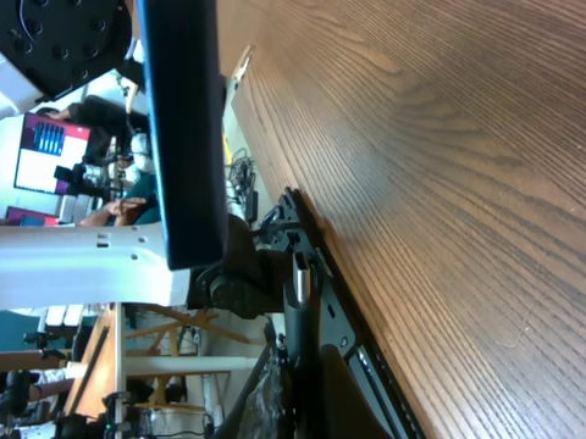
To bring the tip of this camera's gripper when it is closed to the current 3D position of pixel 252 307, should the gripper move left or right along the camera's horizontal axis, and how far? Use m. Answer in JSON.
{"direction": "left", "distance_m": 0.043}

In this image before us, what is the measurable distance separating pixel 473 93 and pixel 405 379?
0.251m

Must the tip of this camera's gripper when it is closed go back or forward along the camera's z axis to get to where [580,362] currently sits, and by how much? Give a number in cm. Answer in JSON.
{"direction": "forward", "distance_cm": 13.1}

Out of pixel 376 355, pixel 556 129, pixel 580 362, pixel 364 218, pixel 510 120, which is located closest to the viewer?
pixel 580 362

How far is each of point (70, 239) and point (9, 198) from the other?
3.692 meters

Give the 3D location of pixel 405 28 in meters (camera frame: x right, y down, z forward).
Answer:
(0.123, -0.208, 0.421)

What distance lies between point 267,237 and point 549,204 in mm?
334

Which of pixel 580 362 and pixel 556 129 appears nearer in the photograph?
pixel 580 362

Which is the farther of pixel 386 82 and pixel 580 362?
pixel 386 82

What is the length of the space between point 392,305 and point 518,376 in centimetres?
12.4

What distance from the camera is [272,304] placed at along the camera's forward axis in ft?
1.281

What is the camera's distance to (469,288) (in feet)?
0.976

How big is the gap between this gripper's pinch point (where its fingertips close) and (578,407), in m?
0.220

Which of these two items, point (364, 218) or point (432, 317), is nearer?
point (432, 317)

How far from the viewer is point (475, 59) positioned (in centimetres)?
33.5

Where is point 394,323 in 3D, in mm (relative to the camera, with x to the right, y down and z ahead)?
(92, 94, 353)

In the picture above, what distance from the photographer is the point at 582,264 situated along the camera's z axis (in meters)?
0.234

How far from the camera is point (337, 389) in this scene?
0.069m

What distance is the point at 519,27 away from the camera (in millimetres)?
303

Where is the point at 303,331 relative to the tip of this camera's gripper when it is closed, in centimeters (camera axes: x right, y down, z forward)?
(-0.3, -1.1, -1.3)

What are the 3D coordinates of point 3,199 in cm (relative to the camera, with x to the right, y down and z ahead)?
(-235.0, -16.3, 331.6)

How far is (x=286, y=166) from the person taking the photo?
594mm

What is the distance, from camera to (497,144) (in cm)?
30.0

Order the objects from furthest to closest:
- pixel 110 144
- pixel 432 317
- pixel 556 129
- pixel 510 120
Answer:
pixel 110 144
pixel 432 317
pixel 510 120
pixel 556 129

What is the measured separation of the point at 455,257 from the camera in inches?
12.31

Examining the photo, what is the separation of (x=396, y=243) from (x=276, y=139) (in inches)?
13.14

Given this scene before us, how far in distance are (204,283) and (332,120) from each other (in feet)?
0.908
